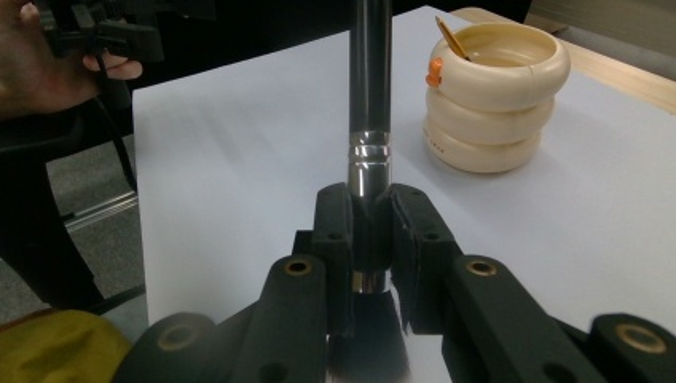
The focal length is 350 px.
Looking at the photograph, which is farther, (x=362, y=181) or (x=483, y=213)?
(x=483, y=213)

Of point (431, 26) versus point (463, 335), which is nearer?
point (463, 335)

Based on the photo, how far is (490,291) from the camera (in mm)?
58

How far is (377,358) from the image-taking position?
0.082 meters

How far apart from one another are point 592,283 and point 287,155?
0.890 feet

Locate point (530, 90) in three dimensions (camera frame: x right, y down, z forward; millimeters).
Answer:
(135, -70, 241)

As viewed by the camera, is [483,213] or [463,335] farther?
[483,213]

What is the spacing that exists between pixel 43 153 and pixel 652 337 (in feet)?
1.463

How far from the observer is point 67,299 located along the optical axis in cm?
45.8

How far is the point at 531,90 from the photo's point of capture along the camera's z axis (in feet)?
0.792

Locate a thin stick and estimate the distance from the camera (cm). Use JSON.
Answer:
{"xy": [450, 39], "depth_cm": 26.8}

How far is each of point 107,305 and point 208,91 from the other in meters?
0.316

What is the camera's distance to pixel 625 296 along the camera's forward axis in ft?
0.724

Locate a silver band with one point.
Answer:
[367, 155]

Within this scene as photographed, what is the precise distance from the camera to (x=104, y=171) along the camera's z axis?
1.453 meters

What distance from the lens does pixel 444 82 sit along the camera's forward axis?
0.265m

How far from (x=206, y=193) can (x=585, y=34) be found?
5.352 feet

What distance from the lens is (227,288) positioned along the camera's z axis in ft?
0.839

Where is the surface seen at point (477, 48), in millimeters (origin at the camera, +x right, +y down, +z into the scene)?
(123, -125, 303)

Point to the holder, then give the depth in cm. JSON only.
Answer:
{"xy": [488, 96], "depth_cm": 24.7}
